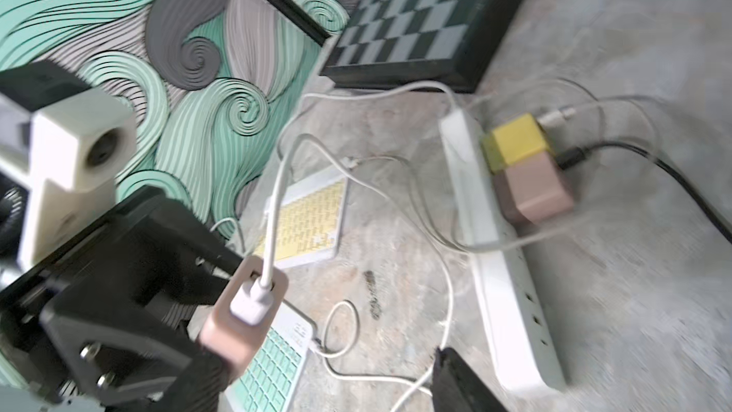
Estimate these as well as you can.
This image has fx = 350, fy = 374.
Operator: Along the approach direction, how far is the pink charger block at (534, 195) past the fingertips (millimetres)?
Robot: 159
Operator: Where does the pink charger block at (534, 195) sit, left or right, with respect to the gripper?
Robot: right
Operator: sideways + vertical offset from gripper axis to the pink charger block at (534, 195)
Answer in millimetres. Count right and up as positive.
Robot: (156, -42)
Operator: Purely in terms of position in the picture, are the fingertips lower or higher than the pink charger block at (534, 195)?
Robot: lower
